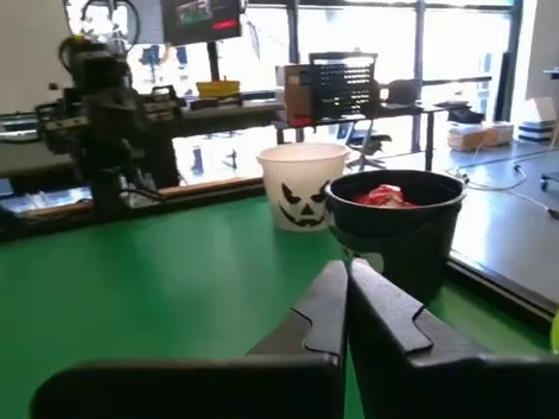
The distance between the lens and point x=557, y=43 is 4.61 m.
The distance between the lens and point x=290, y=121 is 2.42 m.
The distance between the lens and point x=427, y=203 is 0.44 m.
